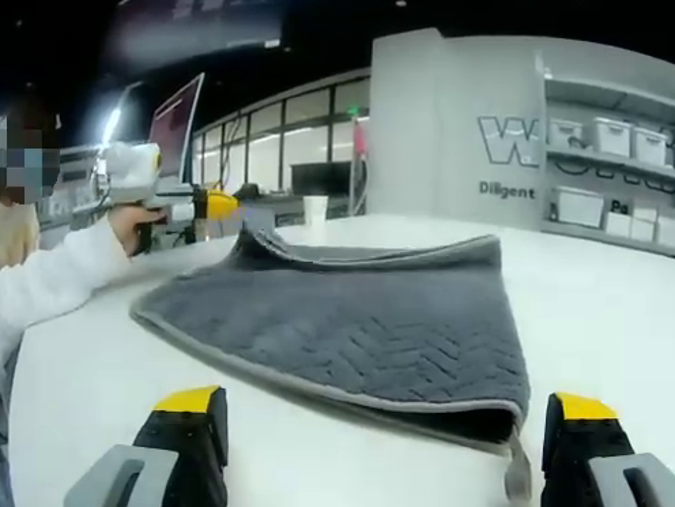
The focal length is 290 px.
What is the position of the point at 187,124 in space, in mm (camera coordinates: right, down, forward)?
(-322, -266, 501)

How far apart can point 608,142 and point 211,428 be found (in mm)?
2264

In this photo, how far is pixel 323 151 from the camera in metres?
3.951

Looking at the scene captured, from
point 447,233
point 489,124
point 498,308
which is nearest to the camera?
point 498,308

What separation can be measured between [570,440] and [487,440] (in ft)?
0.218

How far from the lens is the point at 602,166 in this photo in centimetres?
161.5

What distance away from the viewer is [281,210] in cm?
229.0

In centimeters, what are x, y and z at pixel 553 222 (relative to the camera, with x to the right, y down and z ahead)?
(152.4, -23.9, 163.3)

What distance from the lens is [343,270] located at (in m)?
0.350

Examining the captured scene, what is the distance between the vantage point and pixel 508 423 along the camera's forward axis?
0.109 m

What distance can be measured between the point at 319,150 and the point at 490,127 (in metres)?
2.452

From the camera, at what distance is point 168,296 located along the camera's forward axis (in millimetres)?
266

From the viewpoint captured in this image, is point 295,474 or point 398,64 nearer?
point 295,474

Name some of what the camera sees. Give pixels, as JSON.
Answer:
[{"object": "white table", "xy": [634, 319]}]

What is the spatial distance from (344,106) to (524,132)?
7.876 feet

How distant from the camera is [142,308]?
0.251 metres

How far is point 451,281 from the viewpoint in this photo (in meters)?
0.298

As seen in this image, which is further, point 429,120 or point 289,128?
point 289,128
